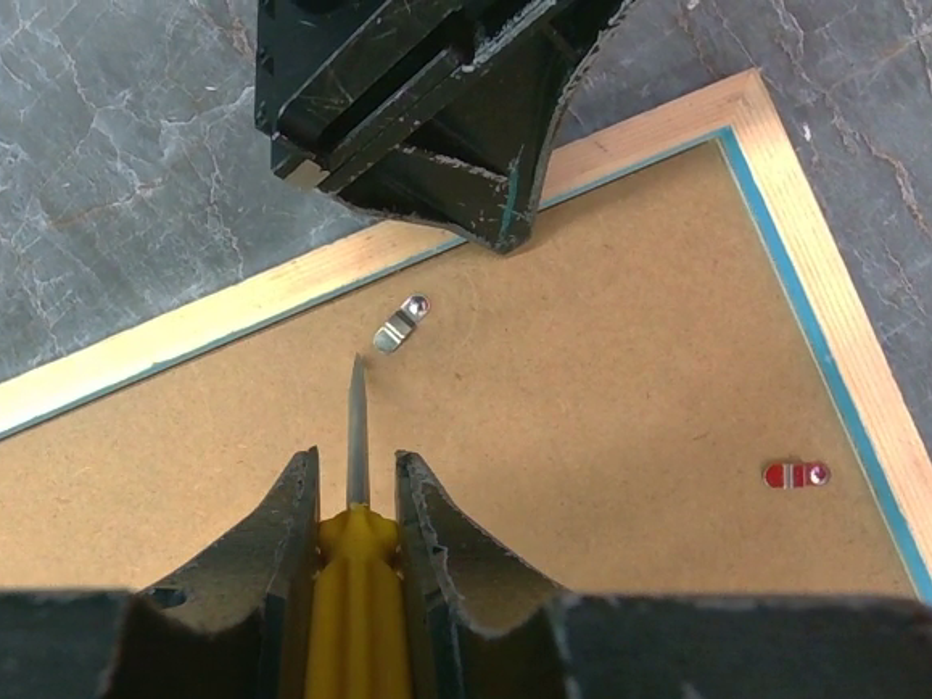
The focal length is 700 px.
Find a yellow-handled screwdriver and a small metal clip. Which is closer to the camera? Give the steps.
Yellow-handled screwdriver: pixel (359, 691), depth ~ 8.9 cm
Small metal clip: pixel (403, 322), depth ~ 22.7 cm
Depths: 8.9 < 22.7
Closer to the camera: yellow-handled screwdriver
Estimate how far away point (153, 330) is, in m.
0.220
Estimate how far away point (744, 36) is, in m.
0.239
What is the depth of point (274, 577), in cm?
8.1
